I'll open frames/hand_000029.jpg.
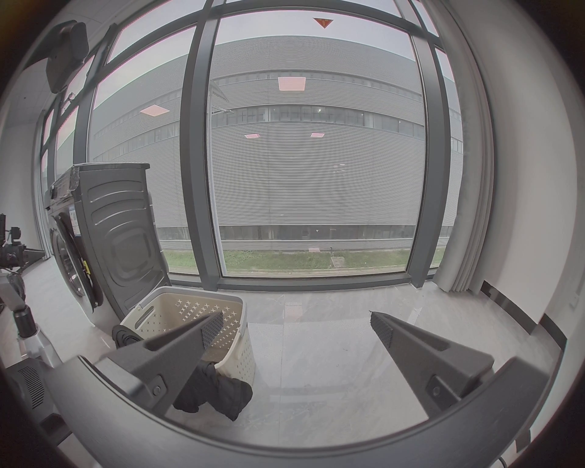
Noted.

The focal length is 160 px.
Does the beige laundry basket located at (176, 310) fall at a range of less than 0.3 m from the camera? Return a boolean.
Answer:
False
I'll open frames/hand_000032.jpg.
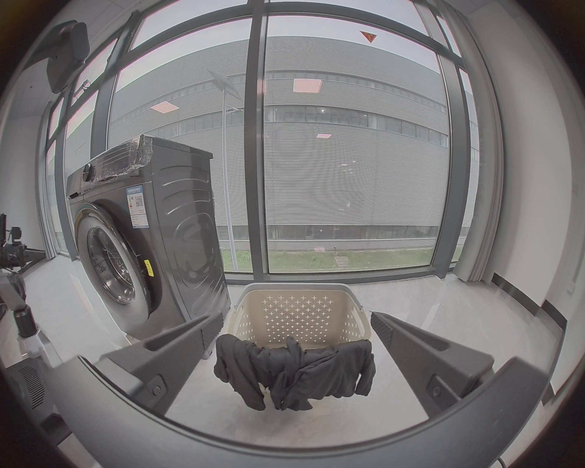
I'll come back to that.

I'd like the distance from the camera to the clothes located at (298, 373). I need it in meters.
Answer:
Relative to the camera, the clothes located at (298, 373) sit at a depth of 0.274 m.
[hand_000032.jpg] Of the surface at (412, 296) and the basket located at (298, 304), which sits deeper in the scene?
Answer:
Given the surface at (412, 296) and the basket located at (298, 304), the farther one from the lens is the surface at (412, 296).
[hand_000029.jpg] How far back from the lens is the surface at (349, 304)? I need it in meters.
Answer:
The surface at (349, 304) has a depth from the camera of 0.878 m.
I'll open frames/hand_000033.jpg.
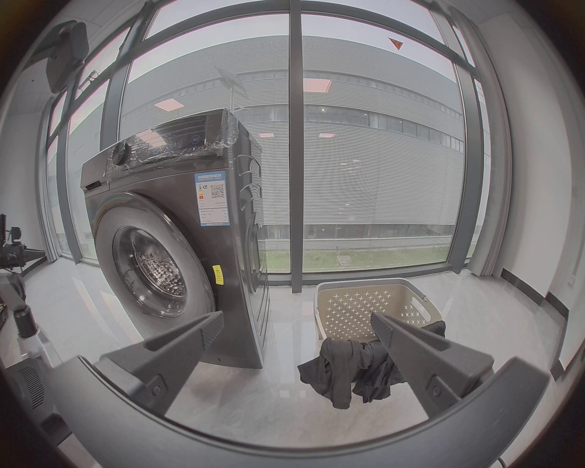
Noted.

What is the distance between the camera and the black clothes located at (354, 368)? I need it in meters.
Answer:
The camera depth at the black clothes located at (354, 368) is 0.266 m.
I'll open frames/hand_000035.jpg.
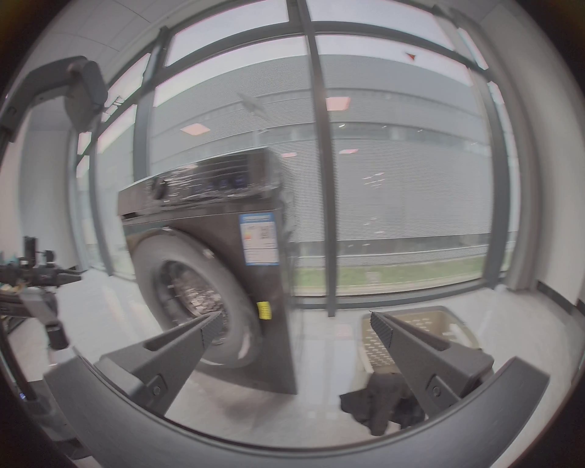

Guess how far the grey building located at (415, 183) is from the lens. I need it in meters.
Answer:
The depth of the grey building located at (415, 183) is 0.800 m.
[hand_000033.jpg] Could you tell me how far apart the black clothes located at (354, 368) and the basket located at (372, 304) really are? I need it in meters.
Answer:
The black clothes located at (354, 368) and the basket located at (372, 304) are 0.331 m apart.
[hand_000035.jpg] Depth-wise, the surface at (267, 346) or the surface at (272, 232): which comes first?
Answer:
Of the two, the surface at (267, 346) and the surface at (272, 232), the one nearest the camera is the surface at (272, 232).
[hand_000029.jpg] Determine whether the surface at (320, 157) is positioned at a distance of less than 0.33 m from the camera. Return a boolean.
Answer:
False
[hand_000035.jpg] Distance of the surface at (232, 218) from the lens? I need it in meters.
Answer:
Seen from the camera, the surface at (232, 218) lies at a depth of 0.300 m.
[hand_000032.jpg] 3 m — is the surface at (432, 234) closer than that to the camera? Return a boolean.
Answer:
True
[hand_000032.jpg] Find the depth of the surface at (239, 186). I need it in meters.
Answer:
From where the picture was taken, the surface at (239, 186) is about 0.897 m away.
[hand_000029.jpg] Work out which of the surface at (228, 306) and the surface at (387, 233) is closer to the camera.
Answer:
Of the surface at (228, 306) and the surface at (387, 233), nearest the camera position is the surface at (228, 306).
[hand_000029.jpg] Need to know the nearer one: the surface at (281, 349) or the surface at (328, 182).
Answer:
The surface at (281, 349) and the surface at (328, 182) differ in depth, and the closer of them is the surface at (281, 349).
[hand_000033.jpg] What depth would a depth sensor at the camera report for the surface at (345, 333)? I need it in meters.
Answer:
The surface at (345, 333) lies at roughly 0.602 m from the camera.
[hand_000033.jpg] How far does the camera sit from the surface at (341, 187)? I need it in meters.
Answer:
Relative to the camera, the surface at (341, 187) sits at a depth of 0.918 m.
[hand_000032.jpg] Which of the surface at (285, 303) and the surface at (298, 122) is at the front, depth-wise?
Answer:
The surface at (285, 303) and the surface at (298, 122) differ in depth, and the closer of them is the surface at (285, 303).
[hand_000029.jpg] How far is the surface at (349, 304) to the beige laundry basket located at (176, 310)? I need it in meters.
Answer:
The actual distance between the surface at (349, 304) and the beige laundry basket located at (176, 310) is close to 0.894 m.
